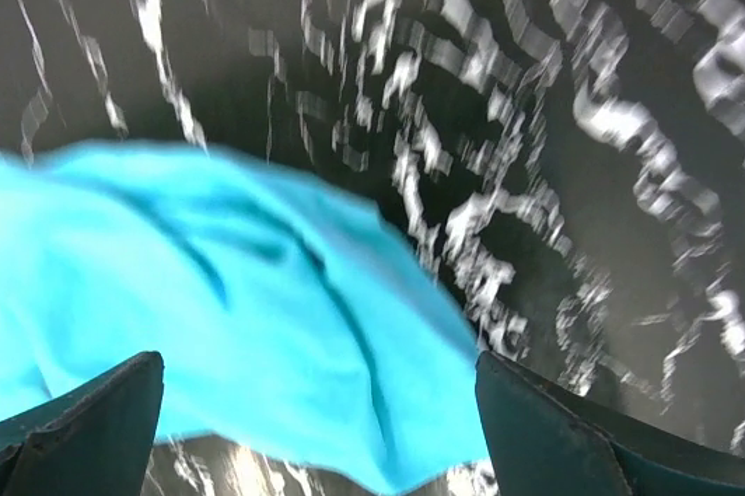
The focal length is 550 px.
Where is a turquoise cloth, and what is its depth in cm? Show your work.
Location: (312, 348)
Edge pixels: (170, 438), (187, 147)
Size in the image = √((187 − 170)² + (438 − 147)²) = 291 px
Physical size ≈ 15.2 cm
Depth = focal length × physical size / size in the image = 550 × 15.2 / 291 = 28.7 cm
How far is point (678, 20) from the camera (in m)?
0.250
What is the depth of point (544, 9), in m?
0.259
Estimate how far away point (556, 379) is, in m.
0.268
